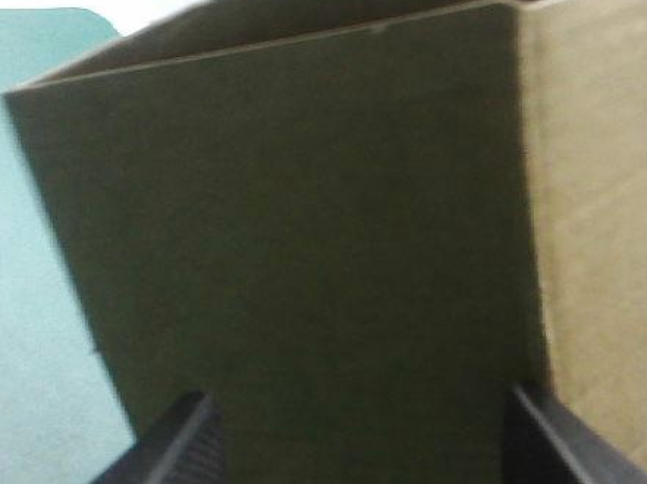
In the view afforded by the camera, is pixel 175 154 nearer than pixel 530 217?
No

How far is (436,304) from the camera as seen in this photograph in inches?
4.75

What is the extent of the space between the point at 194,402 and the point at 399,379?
0.126ft

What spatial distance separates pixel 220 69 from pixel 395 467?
80mm

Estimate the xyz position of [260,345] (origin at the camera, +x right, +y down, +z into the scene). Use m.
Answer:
(-0.013, 0.021, 0.145)

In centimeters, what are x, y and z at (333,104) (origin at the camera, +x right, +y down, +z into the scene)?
(0.2, -2.2, 11.7)

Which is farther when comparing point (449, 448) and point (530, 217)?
point (449, 448)

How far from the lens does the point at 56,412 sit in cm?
46.4

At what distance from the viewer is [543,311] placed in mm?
111

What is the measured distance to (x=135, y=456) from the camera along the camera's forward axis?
3.71 inches

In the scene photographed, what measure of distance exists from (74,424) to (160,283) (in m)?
0.350

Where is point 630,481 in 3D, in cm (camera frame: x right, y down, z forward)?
(3.6, 2.8, 8.4)

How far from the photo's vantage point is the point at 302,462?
0.494 feet

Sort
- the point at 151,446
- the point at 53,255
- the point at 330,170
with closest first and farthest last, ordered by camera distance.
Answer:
1. the point at 151,446
2. the point at 330,170
3. the point at 53,255

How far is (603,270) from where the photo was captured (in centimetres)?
12.1

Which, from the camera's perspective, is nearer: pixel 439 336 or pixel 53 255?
pixel 439 336

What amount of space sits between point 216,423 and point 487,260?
0.049 metres

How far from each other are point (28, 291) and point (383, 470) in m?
0.439

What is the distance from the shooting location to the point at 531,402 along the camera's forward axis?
10.6 centimetres

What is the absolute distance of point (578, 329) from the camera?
0.386 ft

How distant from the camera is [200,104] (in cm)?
13.2

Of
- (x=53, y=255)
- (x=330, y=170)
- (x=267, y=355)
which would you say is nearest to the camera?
(x=330, y=170)

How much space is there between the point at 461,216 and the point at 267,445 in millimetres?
71
